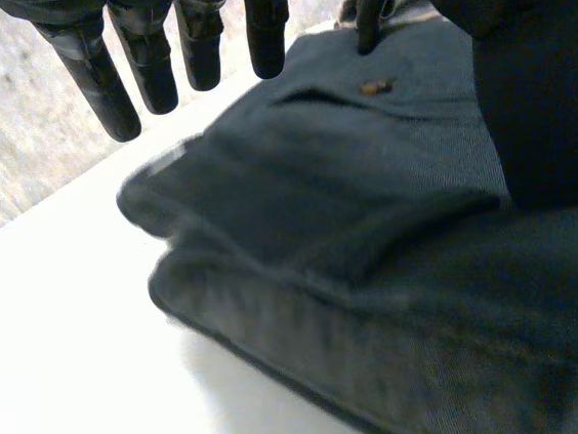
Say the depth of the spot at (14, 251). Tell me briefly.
About 401 millimetres from the camera.
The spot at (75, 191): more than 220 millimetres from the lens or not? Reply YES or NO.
YES
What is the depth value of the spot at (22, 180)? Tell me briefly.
538 millimetres from the camera.
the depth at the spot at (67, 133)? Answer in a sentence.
The spot at (67, 133) sits about 572 millimetres away.
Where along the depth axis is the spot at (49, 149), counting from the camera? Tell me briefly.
Maybe 558 millimetres.
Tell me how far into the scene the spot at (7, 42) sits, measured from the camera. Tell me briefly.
514 millimetres or so.
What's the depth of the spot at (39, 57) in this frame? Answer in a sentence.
Its depth is about 539 millimetres.
